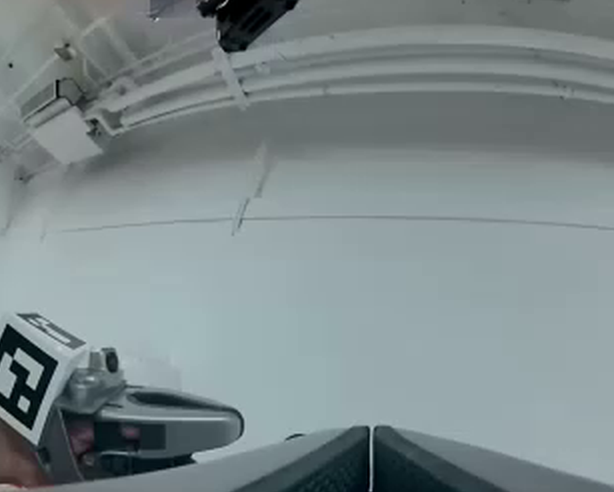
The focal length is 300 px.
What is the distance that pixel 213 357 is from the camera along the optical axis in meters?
1.373

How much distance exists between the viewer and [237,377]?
4.198ft

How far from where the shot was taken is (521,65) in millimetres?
1073

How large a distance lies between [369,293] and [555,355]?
2.614ft

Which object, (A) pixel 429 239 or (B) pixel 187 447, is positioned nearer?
(B) pixel 187 447

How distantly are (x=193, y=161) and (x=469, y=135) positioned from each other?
6.050 ft

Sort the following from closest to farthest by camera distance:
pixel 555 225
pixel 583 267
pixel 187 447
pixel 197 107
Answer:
pixel 187 447
pixel 583 267
pixel 555 225
pixel 197 107

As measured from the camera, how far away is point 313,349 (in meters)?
1.215

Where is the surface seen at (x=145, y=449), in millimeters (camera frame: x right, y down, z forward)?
(-119, 133, 177)

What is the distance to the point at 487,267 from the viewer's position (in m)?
1.105

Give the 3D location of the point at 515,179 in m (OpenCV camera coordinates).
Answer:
(0.993, -0.360, 1.254)

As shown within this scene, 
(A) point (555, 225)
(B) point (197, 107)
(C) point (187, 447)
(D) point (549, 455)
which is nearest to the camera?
(C) point (187, 447)

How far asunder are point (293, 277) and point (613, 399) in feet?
4.765

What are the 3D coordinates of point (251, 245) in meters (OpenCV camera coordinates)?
(-0.292, -0.007, 1.607)

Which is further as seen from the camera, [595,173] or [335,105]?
[335,105]

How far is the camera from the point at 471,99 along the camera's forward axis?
1622 mm

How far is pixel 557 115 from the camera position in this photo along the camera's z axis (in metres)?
1.364

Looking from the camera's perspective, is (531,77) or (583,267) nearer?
(583,267)

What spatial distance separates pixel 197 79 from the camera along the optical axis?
65.45 inches

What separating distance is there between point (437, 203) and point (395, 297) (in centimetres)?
50.9

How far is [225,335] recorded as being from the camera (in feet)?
4.609

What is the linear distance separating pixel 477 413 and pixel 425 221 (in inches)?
33.60

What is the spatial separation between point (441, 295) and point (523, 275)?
0.364 metres
